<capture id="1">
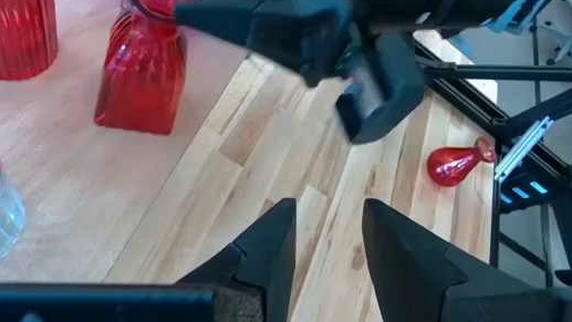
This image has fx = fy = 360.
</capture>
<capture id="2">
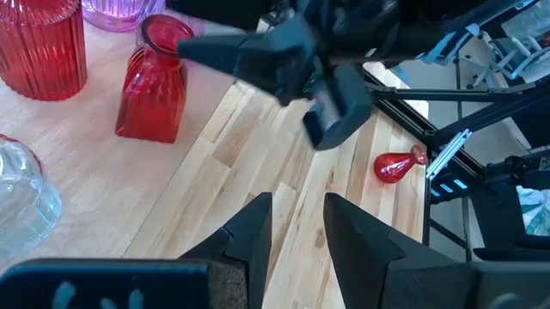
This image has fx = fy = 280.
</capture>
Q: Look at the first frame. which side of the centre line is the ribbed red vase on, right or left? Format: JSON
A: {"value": "left"}
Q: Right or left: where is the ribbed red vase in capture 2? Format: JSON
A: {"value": "left"}
